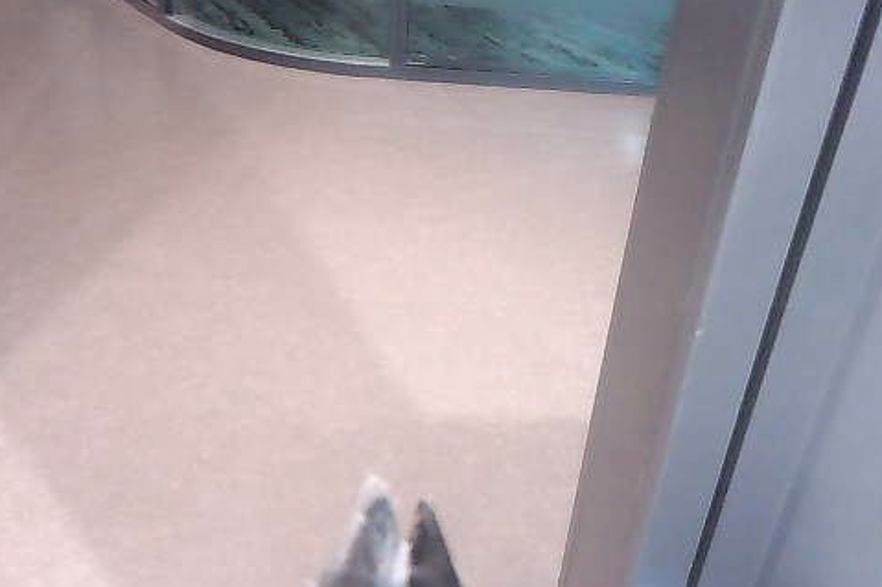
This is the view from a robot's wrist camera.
Determine whether the door frame post seen at column 684, row 311 is within 0.09 meters of the end-effector fingertips. Return a boolean. False
